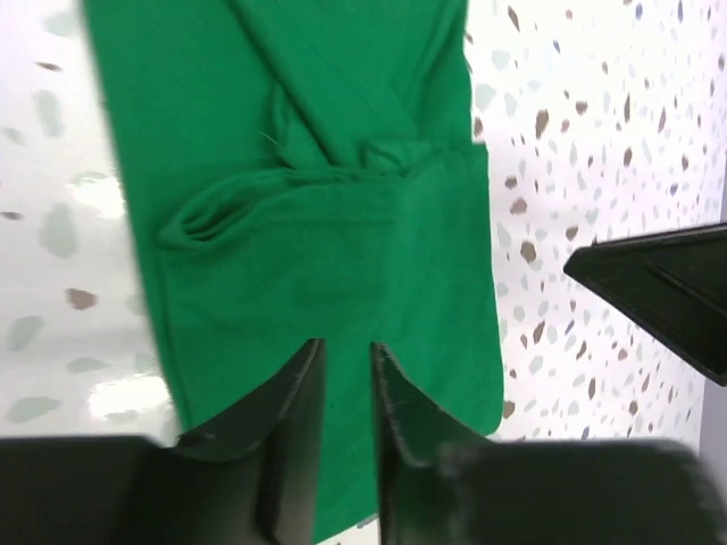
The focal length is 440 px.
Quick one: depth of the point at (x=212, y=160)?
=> approximately 206 millimeters
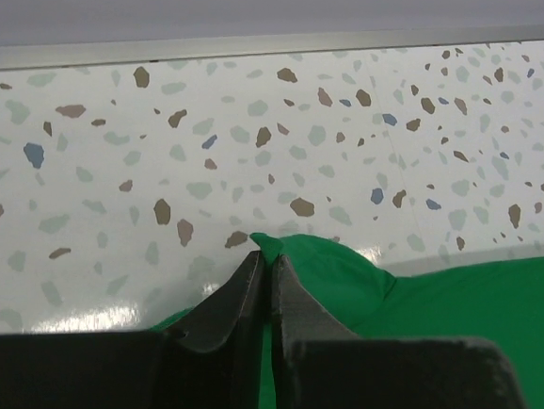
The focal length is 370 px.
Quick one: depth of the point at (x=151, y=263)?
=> approximately 274 millimeters
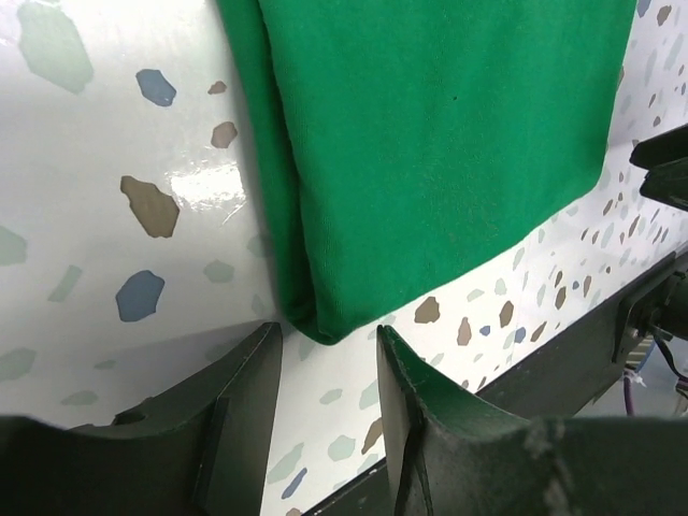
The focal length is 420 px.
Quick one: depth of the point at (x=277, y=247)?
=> approximately 141 millimeters
